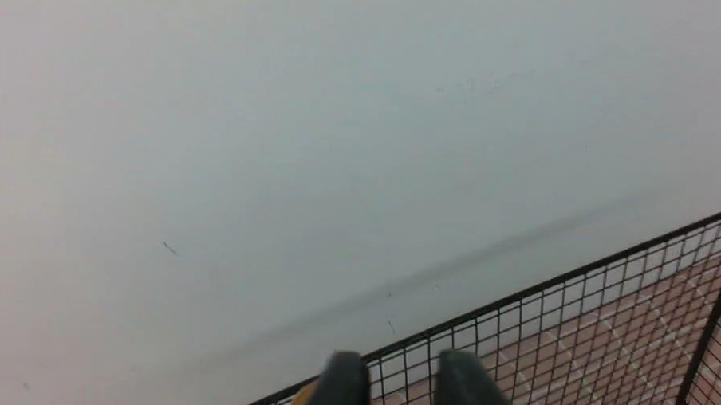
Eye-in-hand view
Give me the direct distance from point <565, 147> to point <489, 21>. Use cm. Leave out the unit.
12.9
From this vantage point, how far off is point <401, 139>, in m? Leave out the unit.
0.418
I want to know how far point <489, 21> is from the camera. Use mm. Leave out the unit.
389
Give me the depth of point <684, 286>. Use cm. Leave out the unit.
66.6
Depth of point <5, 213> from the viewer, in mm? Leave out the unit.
346
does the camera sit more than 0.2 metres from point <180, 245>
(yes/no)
Yes
